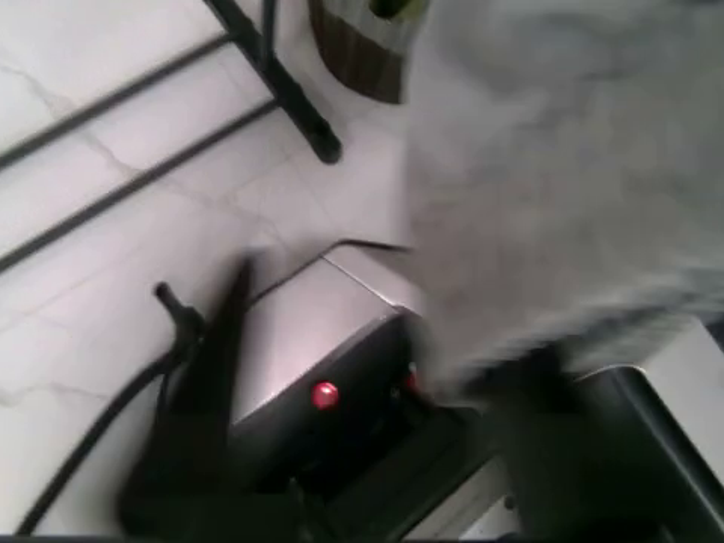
Range to the surface at (101, 285)? A rough figure will do. Depth: 71 cm.
Range to the surface at (181, 160)? A rough figure will do. Depth: 77 cm.
Range to the surface at (356, 92)? A rough figure will do. Depth: 86 cm.
Range to the surface at (119, 227)? A rough figure will do. Depth: 73 cm.
